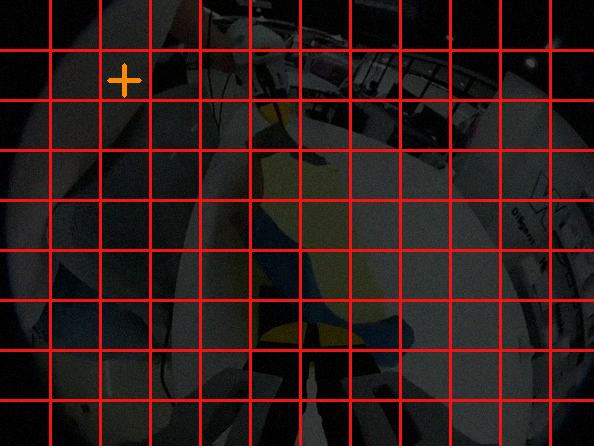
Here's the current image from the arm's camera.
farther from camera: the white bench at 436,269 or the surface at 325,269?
the white bench at 436,269
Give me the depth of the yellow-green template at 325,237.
0.303 m
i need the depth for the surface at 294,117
0.640 m
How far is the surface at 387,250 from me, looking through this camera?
0.347 m
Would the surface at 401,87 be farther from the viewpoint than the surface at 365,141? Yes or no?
yes
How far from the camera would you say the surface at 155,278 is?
0.170 m
